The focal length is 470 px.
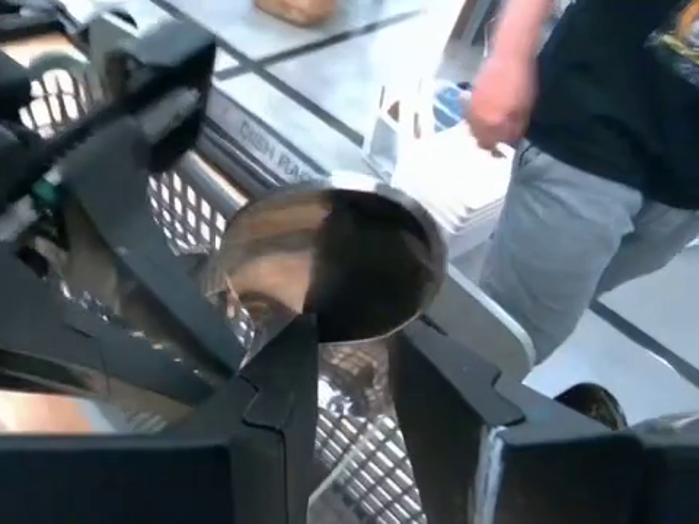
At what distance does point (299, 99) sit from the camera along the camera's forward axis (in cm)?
210.5

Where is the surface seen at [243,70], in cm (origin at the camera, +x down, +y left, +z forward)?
(-89.5, 49.7, 216.5)

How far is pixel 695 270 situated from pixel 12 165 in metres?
2.371

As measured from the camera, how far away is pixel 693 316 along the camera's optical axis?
1806mm

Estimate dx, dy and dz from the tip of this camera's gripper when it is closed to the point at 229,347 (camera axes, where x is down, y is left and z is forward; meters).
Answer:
(0.005, 0.033, 0.015)

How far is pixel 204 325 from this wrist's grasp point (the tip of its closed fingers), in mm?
42

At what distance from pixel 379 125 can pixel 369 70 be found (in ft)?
2.688

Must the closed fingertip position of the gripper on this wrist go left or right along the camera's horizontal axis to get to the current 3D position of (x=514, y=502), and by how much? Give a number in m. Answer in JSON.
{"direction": "right", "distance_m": 0.018}

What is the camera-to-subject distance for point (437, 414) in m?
0.076

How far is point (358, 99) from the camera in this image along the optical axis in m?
2.202

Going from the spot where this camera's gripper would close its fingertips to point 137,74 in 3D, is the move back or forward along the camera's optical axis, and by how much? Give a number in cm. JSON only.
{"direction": "forward", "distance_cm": 3.1}

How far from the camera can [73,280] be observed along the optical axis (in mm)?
145

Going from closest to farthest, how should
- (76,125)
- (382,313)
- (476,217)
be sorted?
(382,313) < (76,125) < (476,217)

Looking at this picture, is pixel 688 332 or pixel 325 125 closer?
pixel 688 332

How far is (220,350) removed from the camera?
12.3 centimetres

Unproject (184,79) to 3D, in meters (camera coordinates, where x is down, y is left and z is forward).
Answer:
(-0.062, 0.056, 0.156)

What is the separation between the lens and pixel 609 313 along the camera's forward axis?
1.717m

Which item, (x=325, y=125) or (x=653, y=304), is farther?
(x=325, y=125)

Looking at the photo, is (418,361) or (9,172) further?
(9,172)

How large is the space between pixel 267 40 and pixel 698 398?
232.6 cm

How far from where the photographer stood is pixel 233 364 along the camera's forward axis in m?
0.123

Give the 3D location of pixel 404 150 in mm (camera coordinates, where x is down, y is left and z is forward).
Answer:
(-384, -183, 1648)

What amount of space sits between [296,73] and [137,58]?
2.266 m

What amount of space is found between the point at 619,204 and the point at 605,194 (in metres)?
0.021

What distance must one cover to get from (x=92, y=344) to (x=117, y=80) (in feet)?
0.289

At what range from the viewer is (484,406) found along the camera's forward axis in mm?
66

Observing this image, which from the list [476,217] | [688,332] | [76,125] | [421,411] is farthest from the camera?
[688,332]
